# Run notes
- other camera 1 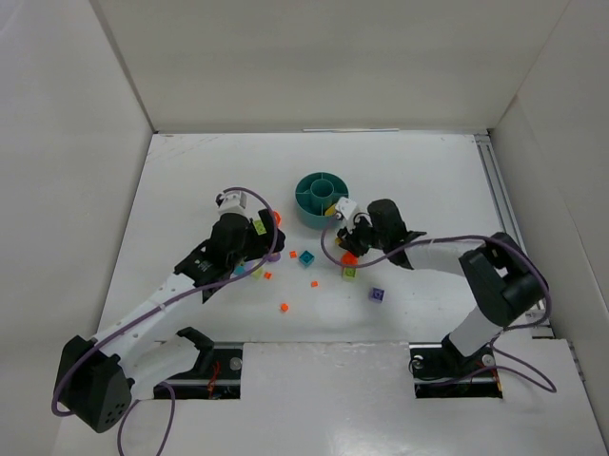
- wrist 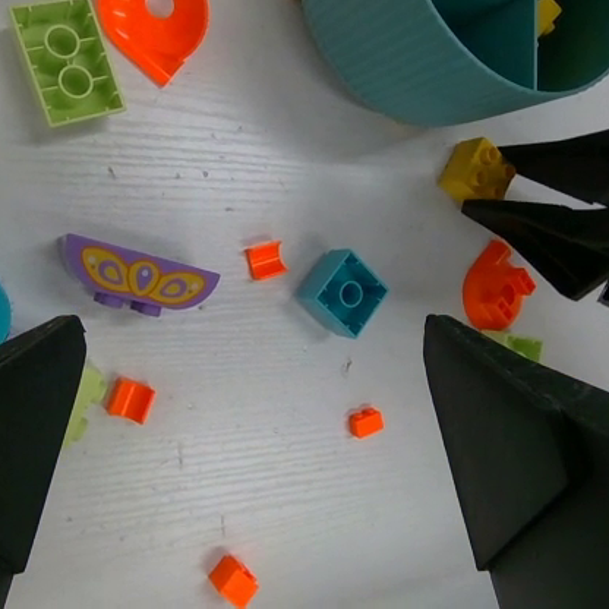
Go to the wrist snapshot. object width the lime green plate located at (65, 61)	3 centimeters
